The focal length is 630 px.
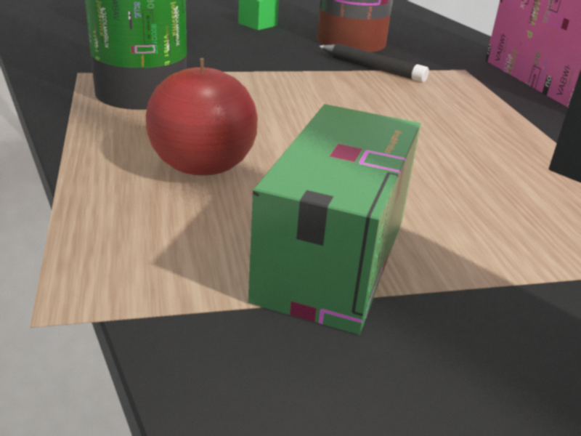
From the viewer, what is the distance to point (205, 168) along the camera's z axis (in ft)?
1.504

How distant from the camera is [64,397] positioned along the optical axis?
4.177 ft

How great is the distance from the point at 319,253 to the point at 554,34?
47.5 centimetres

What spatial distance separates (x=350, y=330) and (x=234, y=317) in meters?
0.065

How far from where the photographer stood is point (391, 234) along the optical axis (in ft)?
1.273

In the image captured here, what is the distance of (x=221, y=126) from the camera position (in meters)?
0.441

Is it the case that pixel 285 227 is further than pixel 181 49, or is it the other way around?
pixel 181 49

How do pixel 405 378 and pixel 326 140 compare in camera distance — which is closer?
pixel 405 378

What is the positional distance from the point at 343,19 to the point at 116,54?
30.7 centimetres

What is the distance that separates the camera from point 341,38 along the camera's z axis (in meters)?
0.765

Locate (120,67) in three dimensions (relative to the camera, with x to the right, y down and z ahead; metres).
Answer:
(-0.150, -0.133, 0.561)

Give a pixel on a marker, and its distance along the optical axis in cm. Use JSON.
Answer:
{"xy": [378, 62], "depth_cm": 70.9}

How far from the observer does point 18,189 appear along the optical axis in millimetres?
1928

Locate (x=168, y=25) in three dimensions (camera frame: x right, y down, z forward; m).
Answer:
(-0.107, -0.168, 0.556)

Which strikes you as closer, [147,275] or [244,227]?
[147,275]

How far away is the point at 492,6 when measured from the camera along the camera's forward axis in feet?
9.012

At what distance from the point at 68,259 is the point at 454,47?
60.2 centimetres

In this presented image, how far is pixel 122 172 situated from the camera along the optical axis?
482 mm
